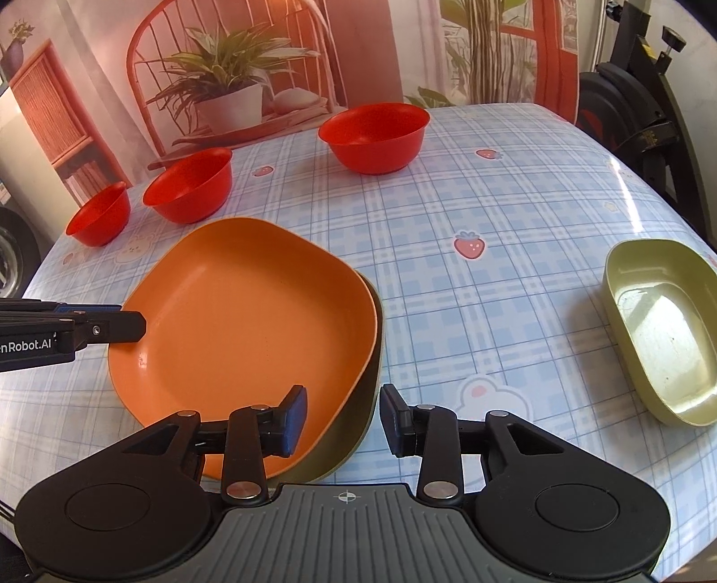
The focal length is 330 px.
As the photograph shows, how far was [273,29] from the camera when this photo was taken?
1.425ft

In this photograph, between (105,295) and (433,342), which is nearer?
(433,342)

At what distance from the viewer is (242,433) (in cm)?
7.7

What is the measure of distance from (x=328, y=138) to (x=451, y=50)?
0.41m

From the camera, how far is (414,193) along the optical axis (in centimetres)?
30.5

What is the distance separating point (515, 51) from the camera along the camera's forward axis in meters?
0.44

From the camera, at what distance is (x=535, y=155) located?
316mm

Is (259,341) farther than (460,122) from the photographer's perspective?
No

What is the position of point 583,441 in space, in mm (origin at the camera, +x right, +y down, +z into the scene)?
(139, 74, 146)

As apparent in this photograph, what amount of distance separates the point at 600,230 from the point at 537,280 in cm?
10.6

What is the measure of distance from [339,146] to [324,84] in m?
0.38

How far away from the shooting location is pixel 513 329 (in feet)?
0.66

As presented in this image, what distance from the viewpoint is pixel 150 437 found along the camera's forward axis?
0.07 metres

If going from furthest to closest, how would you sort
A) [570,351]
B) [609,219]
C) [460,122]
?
[460,122] → [609,219] → [570,351]

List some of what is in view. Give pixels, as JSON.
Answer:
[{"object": "green dish", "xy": [663, 328]}, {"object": "olive plate", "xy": [359, 404]}]

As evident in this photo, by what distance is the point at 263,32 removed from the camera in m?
0.44

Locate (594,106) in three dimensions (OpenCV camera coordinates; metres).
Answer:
(0.615, -0.500, 0.523)

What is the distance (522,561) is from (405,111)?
15.74 inches
